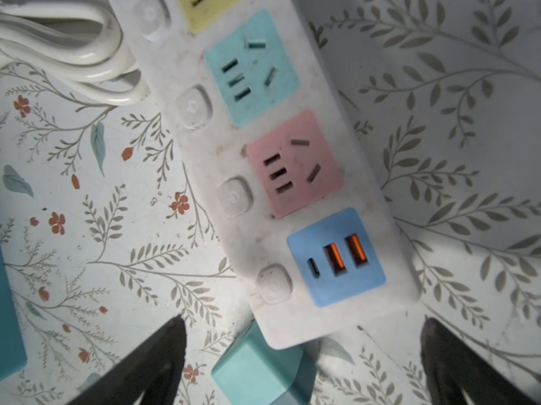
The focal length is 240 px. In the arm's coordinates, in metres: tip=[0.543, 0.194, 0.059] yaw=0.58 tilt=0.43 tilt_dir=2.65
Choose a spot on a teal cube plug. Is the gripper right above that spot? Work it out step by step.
Teal cube plug: at (256, 370)
Going straight down, the gripper lands at: (306, 313)
Error right in the image ≈ -0.029 m
Error up in the image ≈ -0.039 m
Image right, in the arm's axes = (cos(yaw), sin(yaw)) = (cos(0.58), sin(0.58)) = (0.836, 0.548)
Image up, in the arm's axes = (-sin(yaw), cos(yaw)) = (-0.548, 0.836)
Move = error right × image right + error up × image up = -0.029 × (0.836, 0.548) + (-0.039) × (-0.548, 0.836) = (-0.003, -0.048) m
Goal = tip + move = (0.543, 0.194) + (-0.003, -0.048) = (0.540, 0.146) m
Distance to move = √((-0.003)² + (-0.048)²) = 0.048 m
Lined up (within 0.02 m)? 0.048 ≥ 0.02, so no
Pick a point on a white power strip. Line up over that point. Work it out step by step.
White power strip: at (205, 154)
Going straight down, the gripper lands at: (306, 313)
Error right in the image ≈ -0.046 m
Error up in the image ≈ 0.067 m
Image right, in the arm's axes = (cos(yaw), sin(yaw)) = (cos(0.58), sin(0.58)) = (0.836, 0.548)
Image up, in the arm's axes = (-sin(yaw), cos(yaw)) = (-0.548, 0.836)
Move = error right × image right + error up × image up = -0.046 × (0.836, 0.548) + 0.067 × (-0.548, 0.836) = (-0.075, 0.031) m
Goal = tip + move = (0.543, 0.194) + (-0.075, 0.031) = (0.468, 0.225) m
Distance to move = √((-0.075)² + 0.031²) = 0.081 m
Already lined up (within 0.02 m)? 0.081 ≥ 0.02, so no
